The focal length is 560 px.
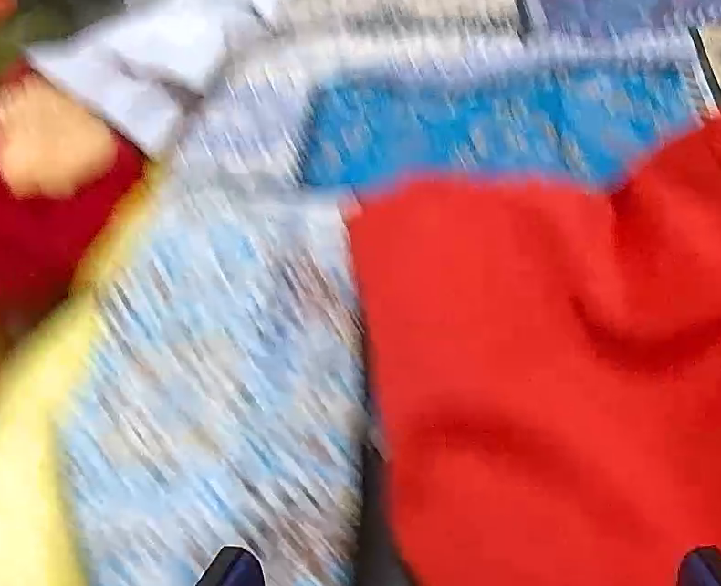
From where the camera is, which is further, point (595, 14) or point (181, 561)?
point (595, 14)

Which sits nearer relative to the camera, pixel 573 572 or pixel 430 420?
pixel 573 572

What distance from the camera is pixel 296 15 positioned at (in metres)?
0.50

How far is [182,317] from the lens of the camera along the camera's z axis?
219mm

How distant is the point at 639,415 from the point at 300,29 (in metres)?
0.45

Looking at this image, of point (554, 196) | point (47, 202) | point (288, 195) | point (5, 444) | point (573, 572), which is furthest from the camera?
point (47, 202)

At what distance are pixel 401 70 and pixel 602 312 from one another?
0.898 feet

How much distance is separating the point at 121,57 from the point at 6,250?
0.719 ft

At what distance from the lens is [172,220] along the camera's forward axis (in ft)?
0.85

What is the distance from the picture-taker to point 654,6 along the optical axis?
39.5 cm

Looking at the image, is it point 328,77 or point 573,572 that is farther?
point 328,77

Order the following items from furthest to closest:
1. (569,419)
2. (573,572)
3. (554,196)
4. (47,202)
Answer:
(47,202) → (554,196) → (569,419) → (573,572)

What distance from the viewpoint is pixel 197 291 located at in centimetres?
22.6

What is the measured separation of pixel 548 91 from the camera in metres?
0.34

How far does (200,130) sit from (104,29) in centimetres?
29.8

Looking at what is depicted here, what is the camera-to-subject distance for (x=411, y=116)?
1.161ft

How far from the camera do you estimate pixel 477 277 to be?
0.20 m

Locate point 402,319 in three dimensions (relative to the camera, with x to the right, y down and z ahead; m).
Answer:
(0.015, 0.009, 0.199)

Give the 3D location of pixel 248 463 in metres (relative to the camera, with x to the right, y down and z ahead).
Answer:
(-0.039, 0.055, 0.179)

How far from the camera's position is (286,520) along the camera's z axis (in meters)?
0.17

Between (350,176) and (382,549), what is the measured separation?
0.20 m

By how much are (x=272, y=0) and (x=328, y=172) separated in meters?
0.36

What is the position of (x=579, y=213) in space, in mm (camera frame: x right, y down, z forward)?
(87, -35, 214)
